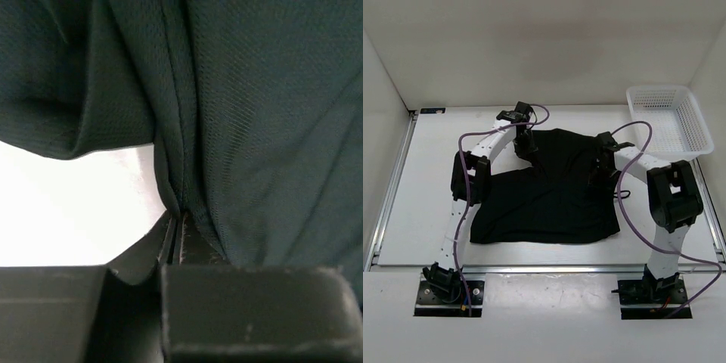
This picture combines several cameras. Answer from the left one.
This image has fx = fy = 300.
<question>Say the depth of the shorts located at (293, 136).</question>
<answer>134 mm.</answer>
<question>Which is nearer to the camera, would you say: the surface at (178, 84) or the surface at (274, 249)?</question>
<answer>The surface at (178, 84).</answer>
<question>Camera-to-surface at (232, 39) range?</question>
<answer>98 mm.</answer>
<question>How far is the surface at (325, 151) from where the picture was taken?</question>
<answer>149 mm.</answer>
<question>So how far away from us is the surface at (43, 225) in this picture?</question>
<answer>131 mm.</answer>
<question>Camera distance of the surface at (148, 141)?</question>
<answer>119 mm.</answer>
